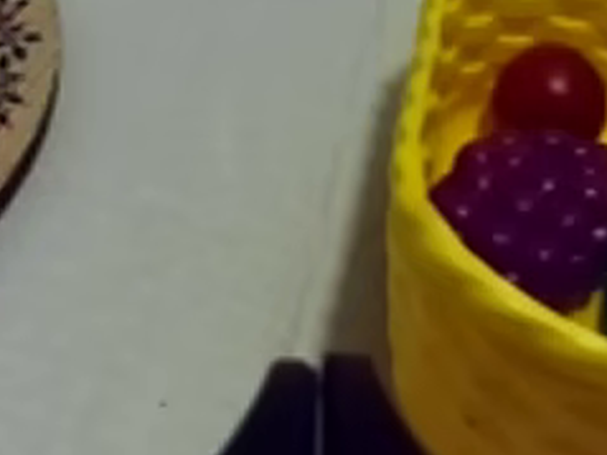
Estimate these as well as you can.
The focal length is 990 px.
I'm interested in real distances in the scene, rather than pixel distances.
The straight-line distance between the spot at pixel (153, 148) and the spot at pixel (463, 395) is 0.164 m.
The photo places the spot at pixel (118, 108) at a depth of 0.371 m.
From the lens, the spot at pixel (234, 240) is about 0.341 m away.
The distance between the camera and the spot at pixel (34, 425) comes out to 0.283 m.
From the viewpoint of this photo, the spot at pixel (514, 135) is 0.331 m away.
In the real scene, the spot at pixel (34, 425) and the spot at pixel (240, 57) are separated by 0.184 m, point to point.
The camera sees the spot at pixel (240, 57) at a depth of 0.402 m.
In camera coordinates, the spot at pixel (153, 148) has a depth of 0.361 m.
